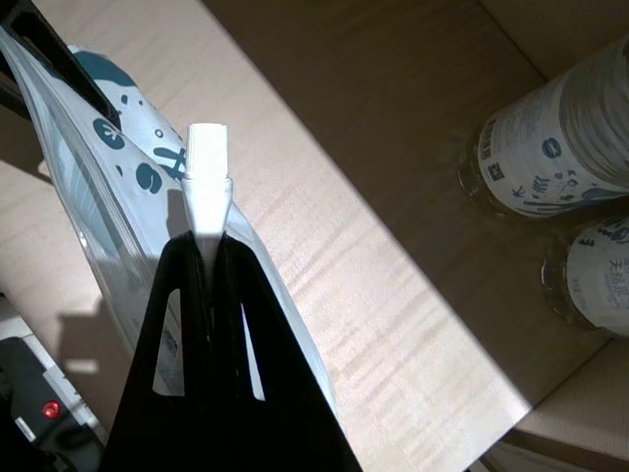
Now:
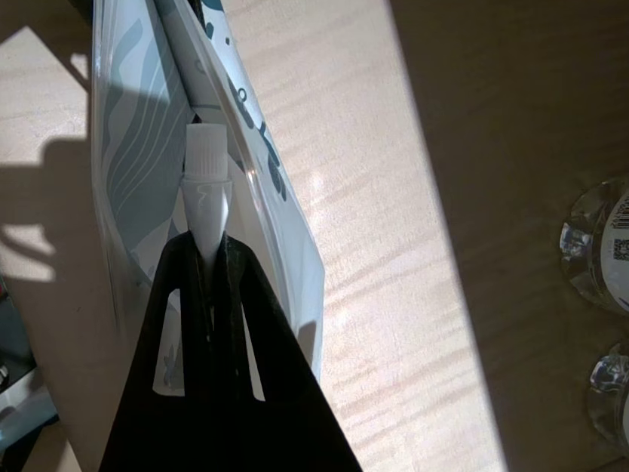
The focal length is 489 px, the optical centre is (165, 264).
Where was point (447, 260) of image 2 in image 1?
[379, 227]
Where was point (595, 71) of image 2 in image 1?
[428, 61]
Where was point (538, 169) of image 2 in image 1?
[419, 139]
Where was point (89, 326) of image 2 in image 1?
[121, 363]
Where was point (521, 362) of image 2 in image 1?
[477, 286]
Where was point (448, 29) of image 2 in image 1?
[307, 71]
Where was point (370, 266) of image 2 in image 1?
[319, 250]
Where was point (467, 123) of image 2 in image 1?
[349, 126]
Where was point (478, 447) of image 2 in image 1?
[475, 368]
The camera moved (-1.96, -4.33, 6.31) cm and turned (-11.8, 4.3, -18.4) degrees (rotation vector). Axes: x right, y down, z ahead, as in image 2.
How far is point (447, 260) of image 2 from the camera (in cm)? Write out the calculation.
Match in image 1: (379, 227)
Lens distortion: small
With the camera's turn undone = (379, 227) rotated by (11.8, -4.3, 18.4) degrees = (358, 192)
Shift in x = 358 - 447 = -89 px
Pixels from centre = 358 - 165 = 193 px
Depth = (focal length * move right - pixels from centre * move ahead) / shift = (489 * (-1.96) - 193 * 6.31) / (-89) = (-958.44 - 1217.83) / (-89) = -2176.27 / (-89) = 24.5 cm
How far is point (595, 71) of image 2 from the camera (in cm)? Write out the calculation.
Match in image 1: (428, 61)
Lens distortion: small
With the camera's turn undone = (428, 61) rotated by (11.8, -4.3, 18.4) degrees = (473, 42)
Shift in x = 473 - 595 = -122 px
Pixels from centre = 473 - 165 = 308 px
Depth = (focal length * move right - pixels from centre * move ahead) / shift = (489 * (-1.96) - 308 * 6.31) / (-122) = (-958.44 - 1943.48) / (-122) = -2901.92 / (-122) = 23.8 cm
